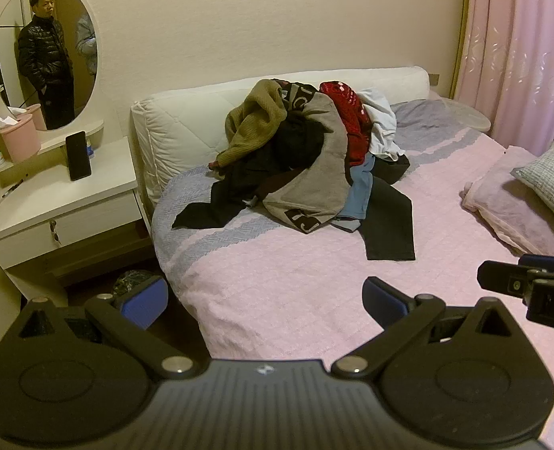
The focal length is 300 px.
Query: Where along the depth axis is the phone located at (78, 155), counting from the camera, in millimeters? No need to be exact.
Result: 781 millimeters.
Query: hey which is further back, the spot at pixel (29, 178) or the bed located at (293, 293)
Result: The spot at pixel (29, 178).
Query: Tell me the distance from the camera to the white dresser located at (61, 209). In millimeters, please. No need to be exact.
Result: 709 millimeters.
Query: Which is nearer to us in this shot, the spot at pixel (197, 28) or the spot at pixel (365, 14)?
Result: The spot at pixel (197, 28).
Query: How far back is the spot at pixel (14, 254) relative to the spot at pixel (305, 329), as seen by the camera, in millimeters? No need to be exact.
Result: 123 millimeters.
Query: What's the camera depth reading for the white headboard located at (177, 121), in millimeters? No need to be exact.
Result: 856 millimeters.
